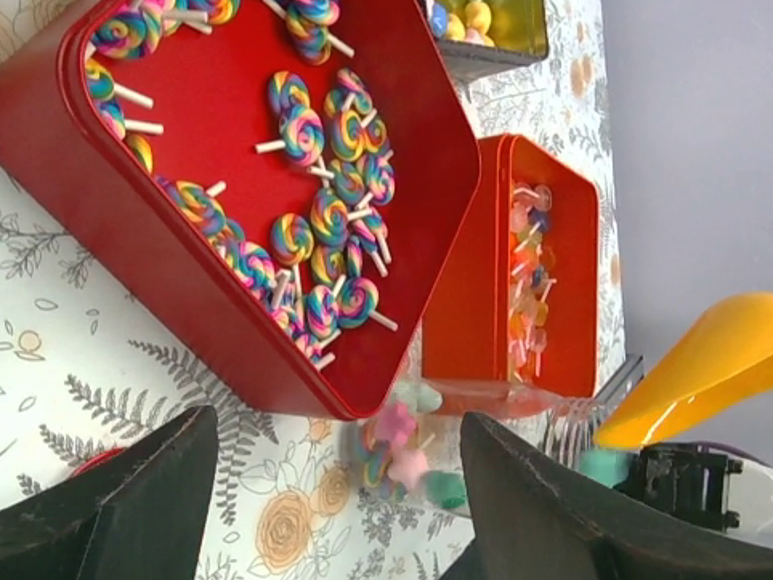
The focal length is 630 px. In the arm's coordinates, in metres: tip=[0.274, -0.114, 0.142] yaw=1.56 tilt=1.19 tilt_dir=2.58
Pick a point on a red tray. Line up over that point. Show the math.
Red tray: pixel (44, 132)
Where the gripper would land: (63, 404)
Error right in the picture ≈ -0.028 m
Error up in the picture ≈ 0.083 m
Picture right, in the arm's axes = (cos(yaw), sin(yaw)) = (cos(1.56), sin(1.56)) = (0.011, 1.000)
Picture up, in the arm's axes = (-sin(yaw), cos(yaw)) = (-1.000, 0.011)
Move = error right * picture right + error up * picture up = -0.028 * (0.011, 1.000) + 0.083 * (-1.000, 0.011) = (-0.083, -0.027) m
Target = tip + move = (0.274, -0.114) + (-0.083, -0.027) = (0.191, -0.141) m
Distance to move = sqrt((-0.083)^2 + (-0.027)^2) = 0.087 m
Lined up before moving (within 0.02 m)? 0.087 >= 0.02, so no
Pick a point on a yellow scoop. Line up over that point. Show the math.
Yellow scoop: pixel (757, 342)
Where the gripper would land: (63, 404)
Error right in the picture ≈ 0.200 m
Error up in the picture ≈ 0.025 m
Picture right, in the arm's axes = (cos(yaw), sin(yaw)) = (cos(1.56), sin(1.56)) = (0.011, 1.000)
Picture up, in the arm's axes = (-sin(yaw), cos(yaw)) = (-1.000, 0.011)
Move = error right * picture right + error up * picture up = 0.200 * (0.011, 1.000) + 0.025 * (-1.000, 0.011) = (-0.023, 0.200) m
Target = tip + move = (0.274, -0.114) + (-0.023, 0.200) = (0.251, 0.086) m
Distance to move = sqrt((-0.023)^2 + 0.200^2) = 0.201 m
Lined up before moving (within 0.02 m)? 0.201 >= 0.02, so no
